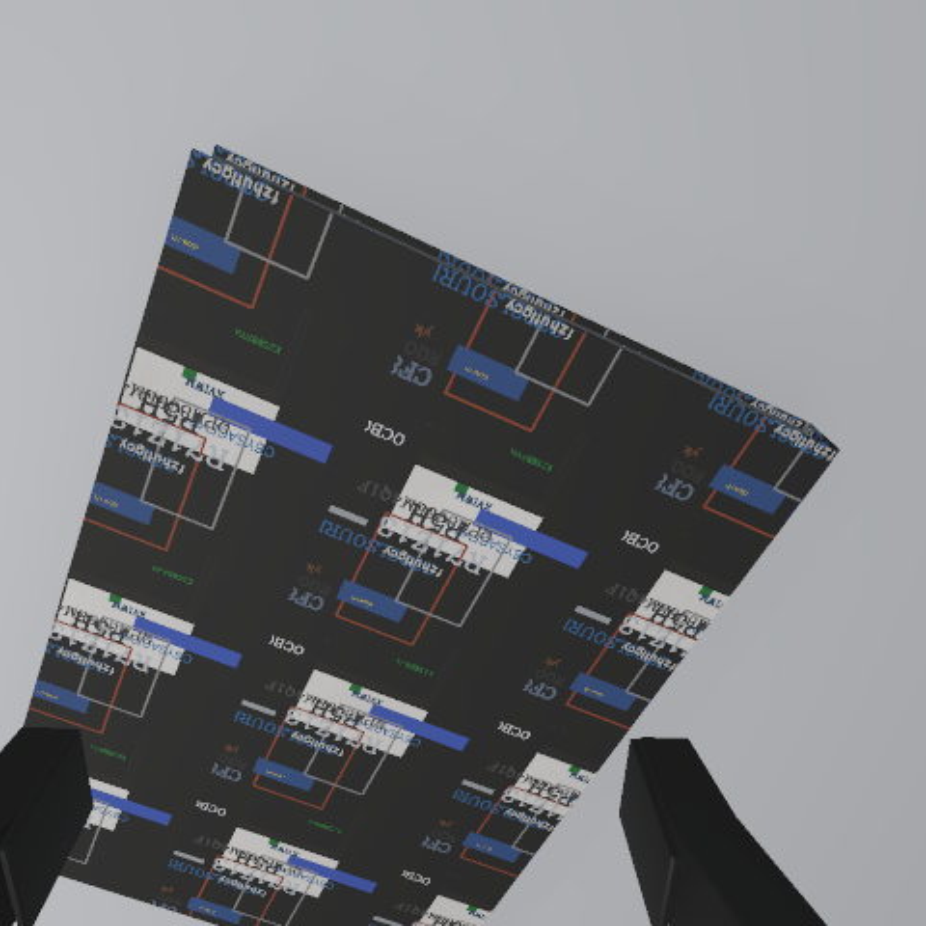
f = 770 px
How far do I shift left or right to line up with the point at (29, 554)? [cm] Should be 10.5 cm to the left.
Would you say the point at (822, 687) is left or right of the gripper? Right, I think.
